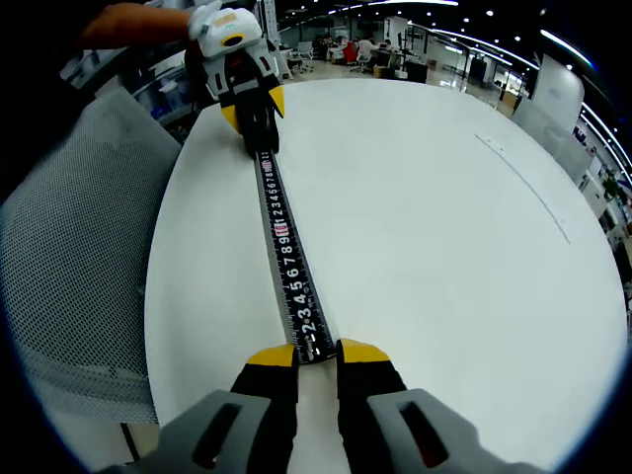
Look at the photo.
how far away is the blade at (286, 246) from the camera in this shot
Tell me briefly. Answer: The blade at (286, 246) sits about 15.9 cm away.
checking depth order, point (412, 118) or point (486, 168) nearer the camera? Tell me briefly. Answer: Point (486, 168), it seems.
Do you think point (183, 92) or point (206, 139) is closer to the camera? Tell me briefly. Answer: I'd say point (206, 139).
